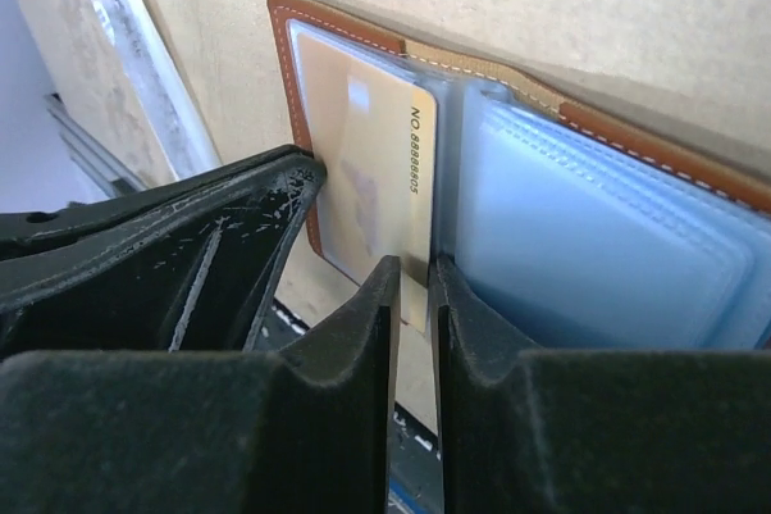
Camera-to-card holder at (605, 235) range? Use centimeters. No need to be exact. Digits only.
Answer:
10
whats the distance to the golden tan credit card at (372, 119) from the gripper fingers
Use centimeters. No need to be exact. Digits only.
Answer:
4
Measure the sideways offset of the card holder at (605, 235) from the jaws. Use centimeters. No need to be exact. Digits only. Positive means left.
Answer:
-4
